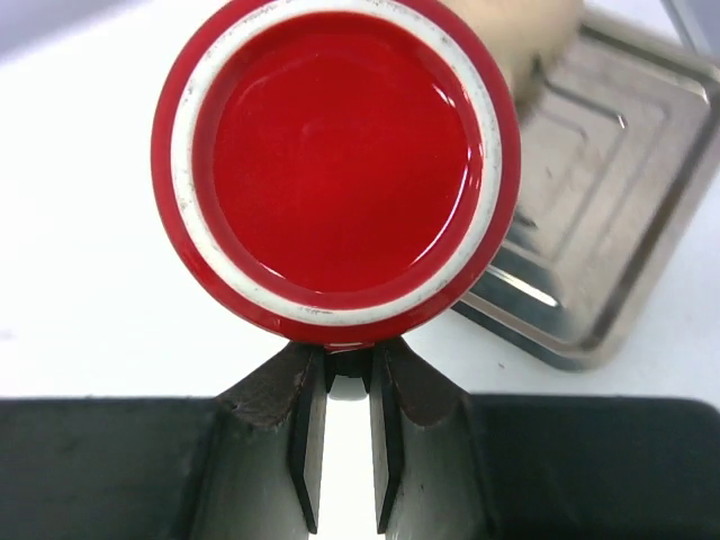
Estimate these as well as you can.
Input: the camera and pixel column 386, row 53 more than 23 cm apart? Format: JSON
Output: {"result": false}
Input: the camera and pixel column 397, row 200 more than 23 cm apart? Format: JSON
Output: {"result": false}
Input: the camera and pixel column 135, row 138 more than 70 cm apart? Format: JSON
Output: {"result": false}
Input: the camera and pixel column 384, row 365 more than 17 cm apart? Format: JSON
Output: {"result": false}
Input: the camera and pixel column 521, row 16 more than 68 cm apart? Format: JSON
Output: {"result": false}
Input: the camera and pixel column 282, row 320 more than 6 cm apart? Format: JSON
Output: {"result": true}
